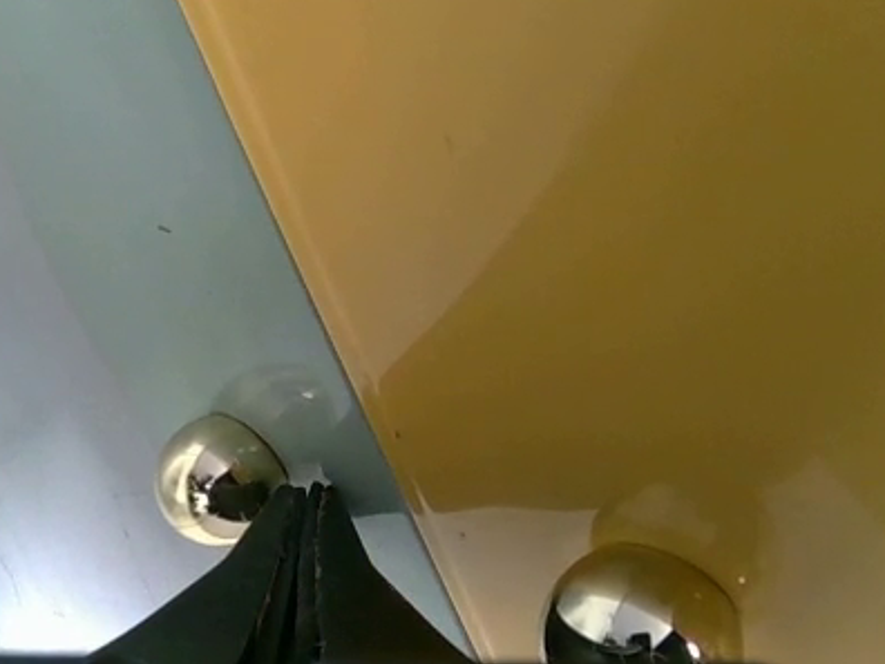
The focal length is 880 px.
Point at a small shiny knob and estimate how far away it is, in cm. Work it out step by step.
Location: (220, 472)
Edges: (172, 527), (251, 432)
Size in pixels = √((251 - 172)² + (527 - 432)²) = 124 px
True size ≈ 2.1 cm
Depth = focal length × true size / size in pixels = 880 × 2.1 / 124 = 14.9 cm
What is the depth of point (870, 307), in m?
0.080
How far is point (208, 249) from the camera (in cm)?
12.0
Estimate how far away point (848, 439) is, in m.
0.087
